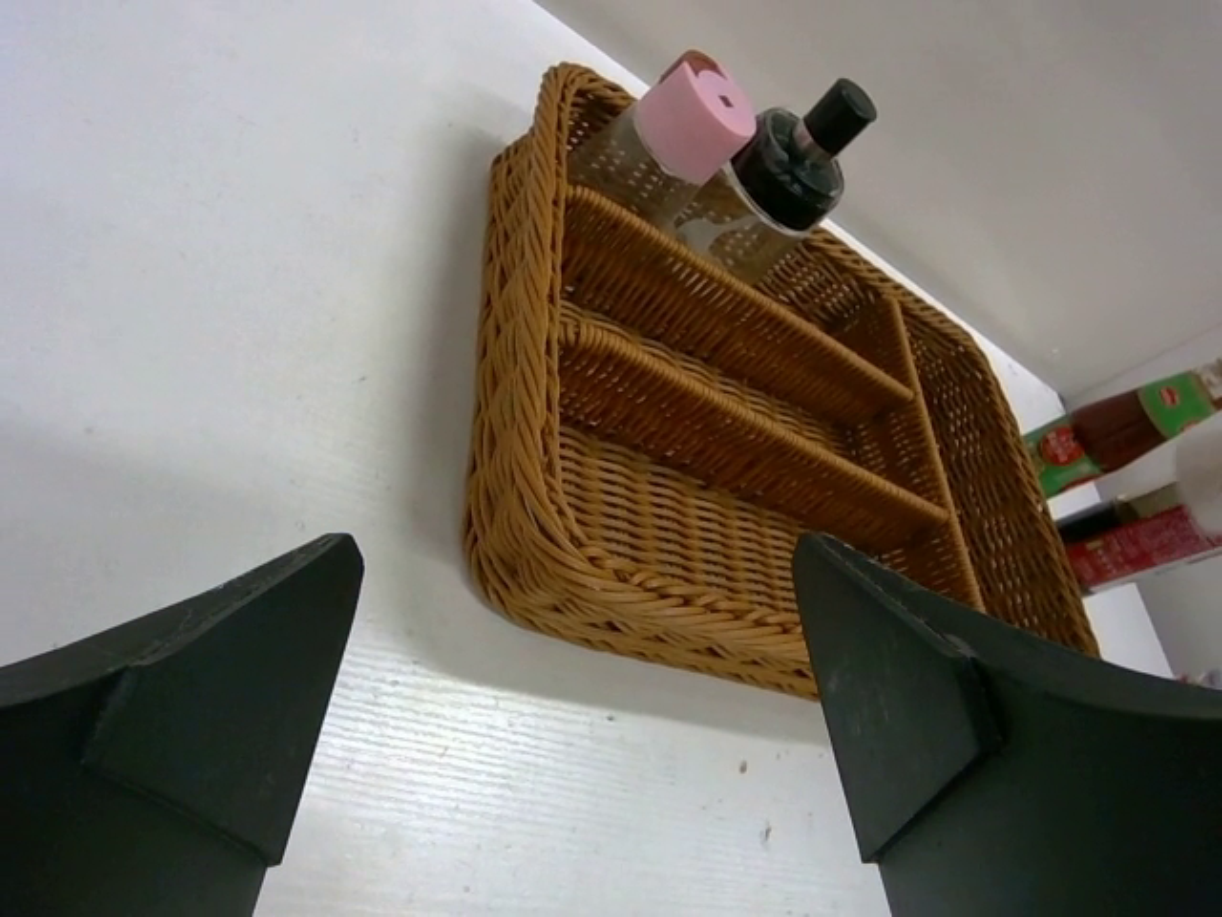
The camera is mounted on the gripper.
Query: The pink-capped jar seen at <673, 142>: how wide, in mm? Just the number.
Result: 48
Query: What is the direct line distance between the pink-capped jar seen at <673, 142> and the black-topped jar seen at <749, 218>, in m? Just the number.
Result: 0.056
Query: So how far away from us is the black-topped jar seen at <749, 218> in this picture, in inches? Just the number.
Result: 14.1
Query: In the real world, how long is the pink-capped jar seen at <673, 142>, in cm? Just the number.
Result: 7.5
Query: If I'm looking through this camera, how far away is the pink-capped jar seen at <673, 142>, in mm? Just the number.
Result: 327
